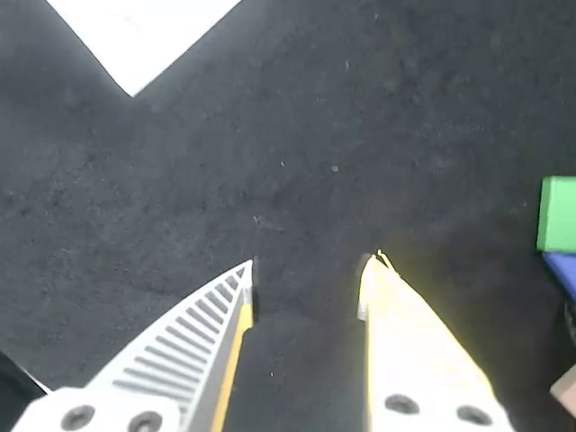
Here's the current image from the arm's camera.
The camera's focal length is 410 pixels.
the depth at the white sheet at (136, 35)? It's roughly 8.4 inches from the lens.
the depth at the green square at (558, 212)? It's roughly 7.9 inches from the lens.
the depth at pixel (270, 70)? It's roughly 8.3 inches from the lens.
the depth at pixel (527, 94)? It's roughly 8.1 inches from the lens.
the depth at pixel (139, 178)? It's roughly 8.7 inches from the lens.
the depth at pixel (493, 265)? It's roughly 8.5 inches from the lens.
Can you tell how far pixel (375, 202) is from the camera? About 8.5 inches from the camera.
